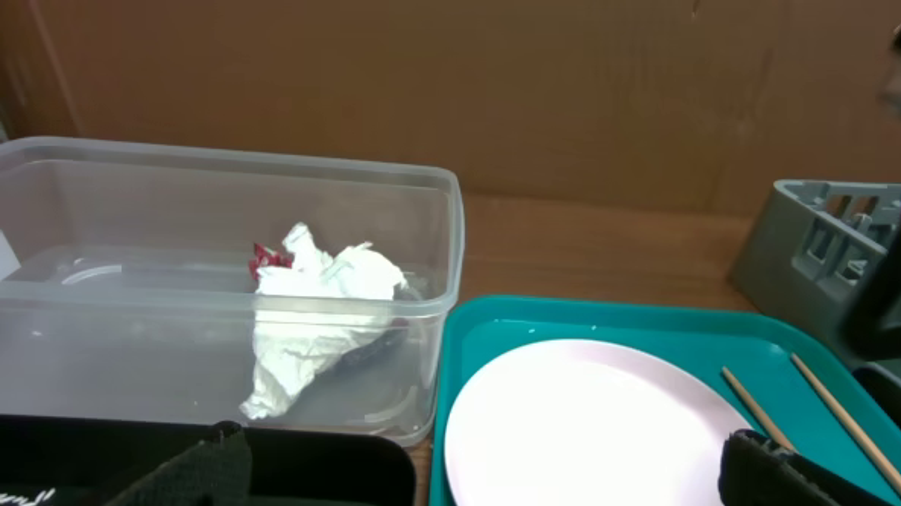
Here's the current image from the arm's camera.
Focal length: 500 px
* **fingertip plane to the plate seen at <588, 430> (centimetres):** 16.0
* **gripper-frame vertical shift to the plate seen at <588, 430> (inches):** 5.8 down
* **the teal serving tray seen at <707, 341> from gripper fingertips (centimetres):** 35.6
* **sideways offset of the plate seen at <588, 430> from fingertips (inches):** 2.5 to the right
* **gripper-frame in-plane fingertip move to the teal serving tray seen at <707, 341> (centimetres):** 18.0 to the right; 15.3 down
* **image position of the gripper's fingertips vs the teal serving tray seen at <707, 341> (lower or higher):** lower
